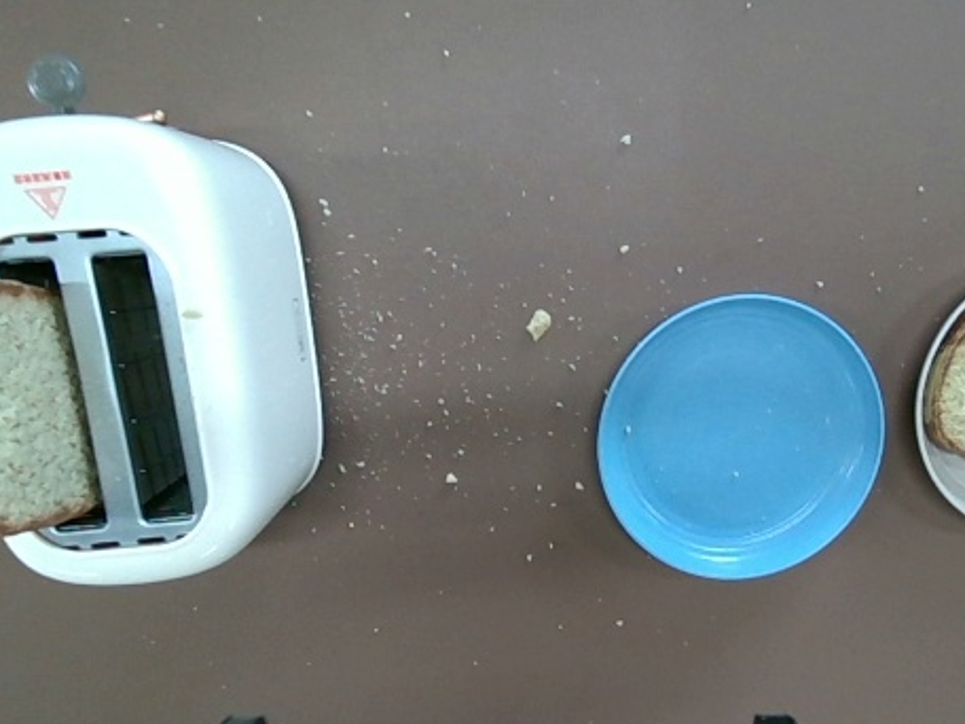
dist the toaster at pixel 161,233 to the blue plate at pixel 739,437? Answer: 14.9 inches
Planning a pinch grasp: is the blue plate at pixel 739,437 narrower than the 5 inches finger gap? Answer: No
Along the viewing direction, how far away is the blue plate at pixel 739,437? Answer: 22.5 inches
Please report the distance between the lens and the toaster at pixel 161,233. Answer: 14.4 inches
